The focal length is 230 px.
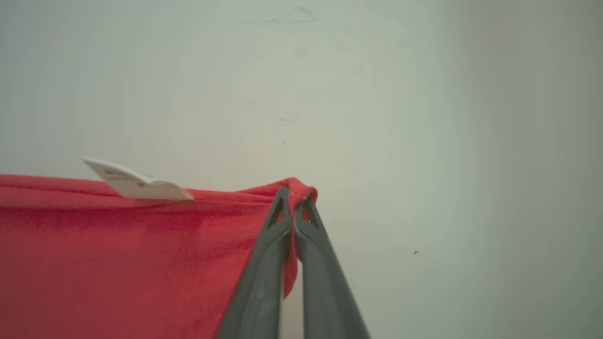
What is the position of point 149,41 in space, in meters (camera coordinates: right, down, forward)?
(-0.174, -0.167, 0.253)

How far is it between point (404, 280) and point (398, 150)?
0.178 m

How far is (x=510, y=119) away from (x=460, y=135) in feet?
0.257

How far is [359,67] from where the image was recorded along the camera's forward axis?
0.989 ft

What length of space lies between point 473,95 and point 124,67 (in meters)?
0.445

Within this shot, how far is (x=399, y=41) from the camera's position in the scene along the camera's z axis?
303 mm

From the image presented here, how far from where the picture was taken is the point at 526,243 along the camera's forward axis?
1.036 feet

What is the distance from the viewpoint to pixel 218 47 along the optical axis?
0.260m

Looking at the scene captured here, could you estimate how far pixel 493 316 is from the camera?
1.055 feet

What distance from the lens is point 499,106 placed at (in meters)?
0.307

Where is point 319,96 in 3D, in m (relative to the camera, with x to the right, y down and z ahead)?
(0.023, -0.119, 0.300)

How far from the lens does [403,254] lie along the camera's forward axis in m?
0.311

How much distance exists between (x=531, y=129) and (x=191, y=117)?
18.10 inches

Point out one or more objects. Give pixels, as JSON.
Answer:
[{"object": "white label", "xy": [136, 181]}, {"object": "garment", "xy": [118, 263]}]

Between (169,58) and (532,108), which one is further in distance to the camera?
(532,108)

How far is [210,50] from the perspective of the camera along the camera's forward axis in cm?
26.0

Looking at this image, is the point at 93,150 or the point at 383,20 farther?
the point at 383,20

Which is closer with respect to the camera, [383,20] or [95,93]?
[95,93]
